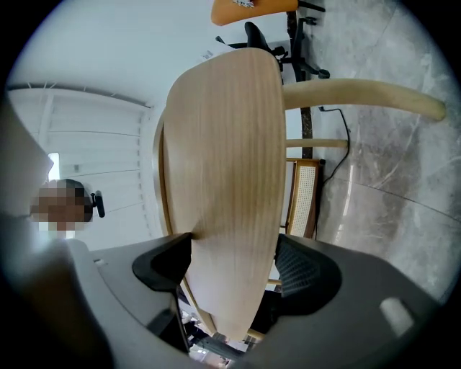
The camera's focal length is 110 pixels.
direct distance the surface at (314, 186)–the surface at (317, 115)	0.57 meters
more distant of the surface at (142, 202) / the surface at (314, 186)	the surface at (142, 202)
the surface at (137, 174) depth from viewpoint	1.91 meters
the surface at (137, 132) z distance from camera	1.76 meters
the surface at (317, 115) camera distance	0.65 meters
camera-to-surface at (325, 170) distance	0.58 meters
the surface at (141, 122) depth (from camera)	1.78 meters
